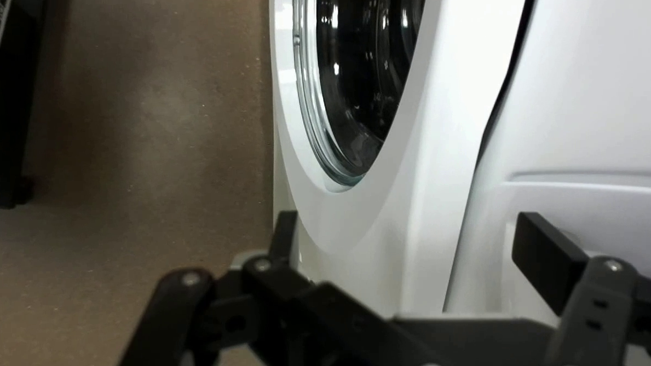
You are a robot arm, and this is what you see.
camera to point (362, 158) distance pls
Roughly is fine.
Answer: 44 cm
I'd like the distance from the camera to point (613, 41). Roughly is fine.
Answer: 15 cm
Point (535, 303) is how far from the camera? Roughly is fine.
Answer: 18 cm
Depth of point (220, 122) from the viewer? Roughly is fine.
Answer: 84 cm
Can you measure point (354, 239) to point (613, 41)? Roughly is fine.
Answer: 20 cm
Which sits further from the lens, point (410, 30) or point (584, 254)?
Answer: Point (410, 30)
Give me the depth of point (354, 239). Roughly is fine.
Answer: 30 cm
